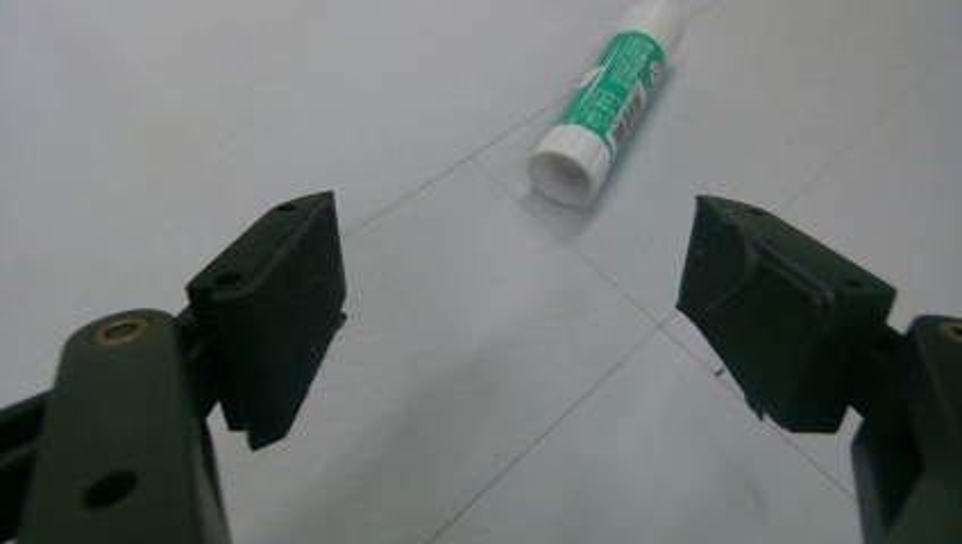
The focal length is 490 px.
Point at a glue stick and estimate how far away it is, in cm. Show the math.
Location: (602, 103)
Opposite edges: (579, 83), (641, 117)
Size in pixels = √((641 − 579)² + (117 − 83)²) = 71 px
Physical size ≈ 2.5 cm
Depth = focal length × physical size / size in pixels = 490 × 2.5 / 71 = 17.3 cm
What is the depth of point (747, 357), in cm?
8.8
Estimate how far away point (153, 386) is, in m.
0.061
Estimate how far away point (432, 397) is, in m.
0.142
